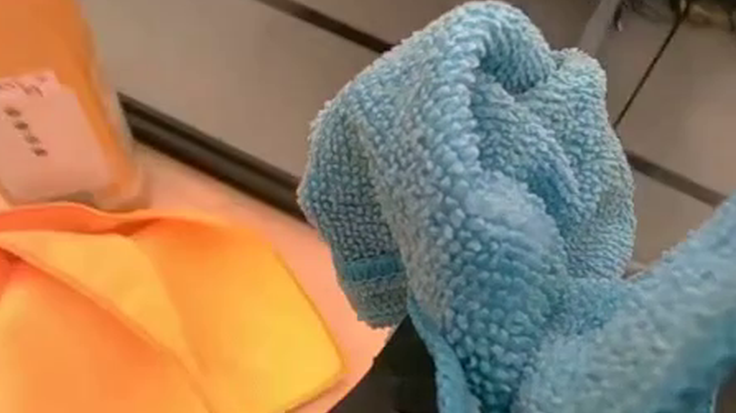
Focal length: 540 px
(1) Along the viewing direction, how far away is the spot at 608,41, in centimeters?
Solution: Close to 199.3 centimeters.
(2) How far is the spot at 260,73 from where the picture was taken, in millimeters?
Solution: Depth: 1817 millimeters.
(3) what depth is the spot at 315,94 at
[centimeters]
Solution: Depth: 180.2 centimeters.
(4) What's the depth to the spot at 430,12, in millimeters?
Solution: Depth: 2068 millimeters.
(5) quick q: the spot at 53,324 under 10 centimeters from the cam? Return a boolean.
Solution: false
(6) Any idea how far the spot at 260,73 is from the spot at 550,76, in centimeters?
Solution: Estimated: 180.0 centimeters.
